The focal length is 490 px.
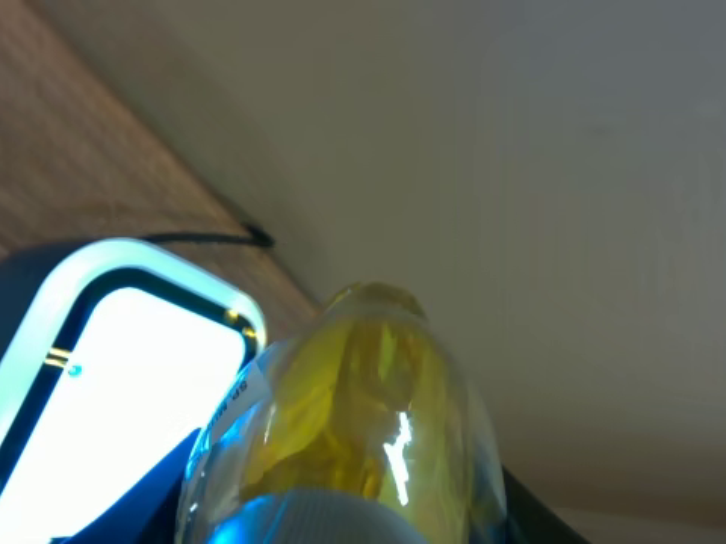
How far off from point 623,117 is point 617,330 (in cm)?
17.8

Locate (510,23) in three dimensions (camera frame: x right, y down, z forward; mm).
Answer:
(54, -92, 184)

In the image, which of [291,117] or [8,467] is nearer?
[8,467]

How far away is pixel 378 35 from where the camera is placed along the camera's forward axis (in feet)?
0.648

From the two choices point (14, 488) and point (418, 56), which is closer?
point (14, 488)

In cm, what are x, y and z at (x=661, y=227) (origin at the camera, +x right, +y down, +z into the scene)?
(14.9, -2.2, 25.4)

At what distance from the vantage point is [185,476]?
71 millimetres

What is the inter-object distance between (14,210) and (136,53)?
0.091 meters

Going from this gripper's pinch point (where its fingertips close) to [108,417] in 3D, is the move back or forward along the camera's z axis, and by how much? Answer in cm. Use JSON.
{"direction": "forward", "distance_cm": 5.0}

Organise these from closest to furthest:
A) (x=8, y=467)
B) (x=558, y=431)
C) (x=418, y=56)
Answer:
(x=8, y=467) < (x=418, y=56) < (x=558, y=431)

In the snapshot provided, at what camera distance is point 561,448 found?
1.714ft

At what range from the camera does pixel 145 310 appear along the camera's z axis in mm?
150

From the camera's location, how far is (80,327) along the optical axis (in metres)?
0.134

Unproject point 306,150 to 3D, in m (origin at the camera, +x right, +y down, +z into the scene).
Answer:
(-0.030, -0.064, 0.256)

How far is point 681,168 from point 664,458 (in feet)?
1.298

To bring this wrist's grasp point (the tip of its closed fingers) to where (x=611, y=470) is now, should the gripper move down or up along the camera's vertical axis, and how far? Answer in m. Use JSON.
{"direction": "down", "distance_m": 0.186}

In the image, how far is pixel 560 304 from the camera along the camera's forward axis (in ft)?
1.066

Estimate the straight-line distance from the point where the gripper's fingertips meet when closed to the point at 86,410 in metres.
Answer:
0.087

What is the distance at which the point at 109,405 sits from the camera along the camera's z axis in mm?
144

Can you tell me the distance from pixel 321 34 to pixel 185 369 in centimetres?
14.4

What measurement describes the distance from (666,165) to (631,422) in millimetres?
310

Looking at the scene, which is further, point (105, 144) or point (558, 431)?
point (558, 431)

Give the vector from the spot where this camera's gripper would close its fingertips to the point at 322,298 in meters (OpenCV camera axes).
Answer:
(-0.025, -0.014, 0.279)

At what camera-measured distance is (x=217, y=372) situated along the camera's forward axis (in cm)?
17.5

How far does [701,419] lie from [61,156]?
0.499 m

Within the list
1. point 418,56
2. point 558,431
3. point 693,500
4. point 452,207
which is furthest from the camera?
point 693,500

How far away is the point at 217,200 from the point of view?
0.985 ft
